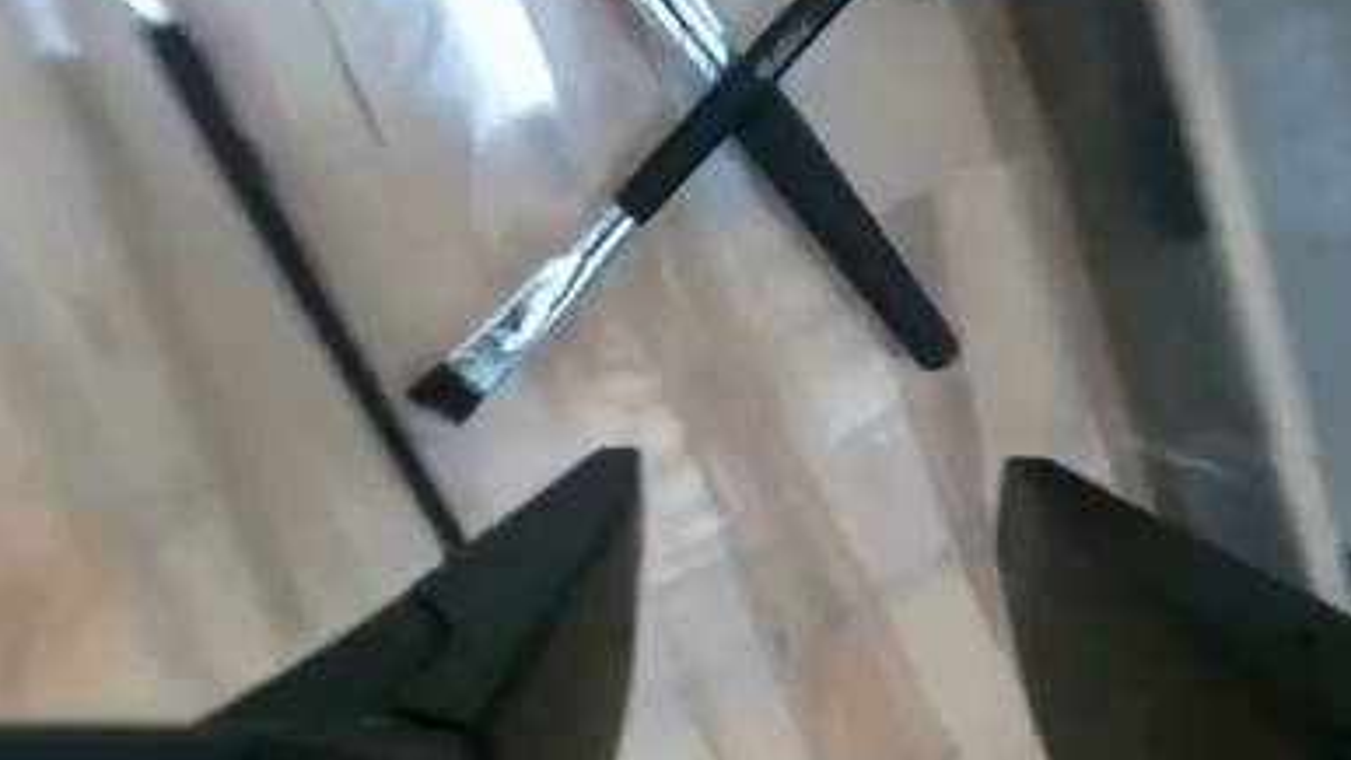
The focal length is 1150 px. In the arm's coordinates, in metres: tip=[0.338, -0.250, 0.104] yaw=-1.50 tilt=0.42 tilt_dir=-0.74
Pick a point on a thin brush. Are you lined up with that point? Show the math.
Thin brush: pixel (463, 376)
Where the gripper would land: (585, 361)
Offset right in the picture ≈ -0.022 m
Offset up in the picture ≈ -0.002 m
Picture right, in the arm's axes = (cos(yaw), sin(yaw)) = (cos(-1.50), sin(-1.50)) = (0.071, -0.997)
Picture up, in the arm's axes = (-sin(yaw), cos(yaw)) = (0.997, 0.071)
Move = offset right × picture right + offset up × picture up = -0.022 × (0.071, -0.997) + (-0.002) × (0.997, 0.071) = (-0.004, 0.022) m
Goal = tip + move = (0.338, -0.250) + (-0.004, 0.022) = (0.334, -0.228) m
Distance to move = √((-0.004)² + 0.022²) = 0.022 m
Lined up (within 0.02 m)? 0.022 ≥ 0.02, so no
